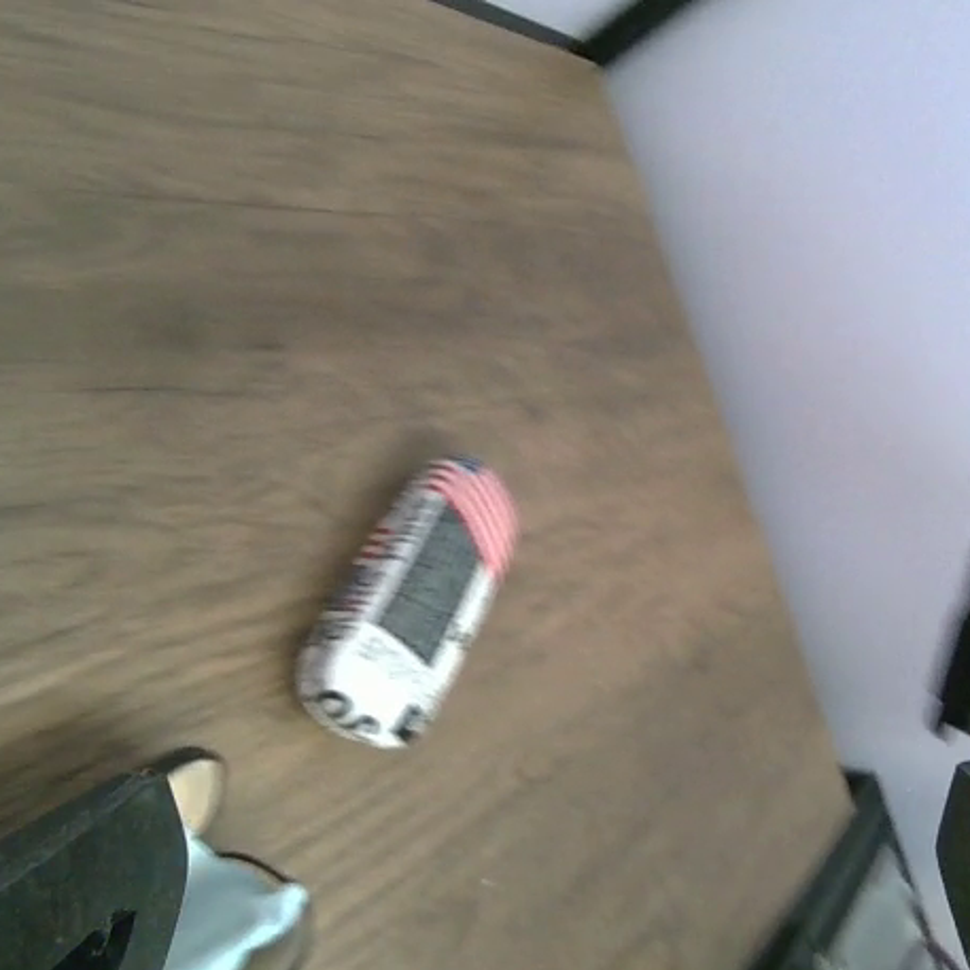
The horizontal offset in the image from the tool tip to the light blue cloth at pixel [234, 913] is 11.3cm to the left.
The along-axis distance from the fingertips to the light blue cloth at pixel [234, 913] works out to 13.0cm.
